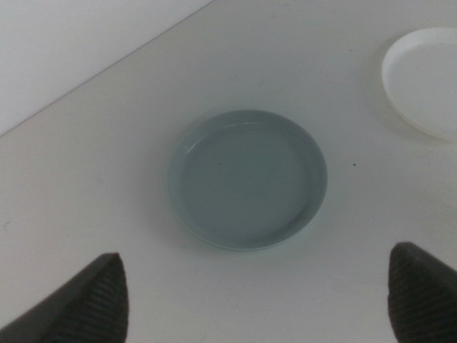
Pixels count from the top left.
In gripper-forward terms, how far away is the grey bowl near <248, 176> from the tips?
The grey bowl near <248, 176>: 39.1 centimetres.
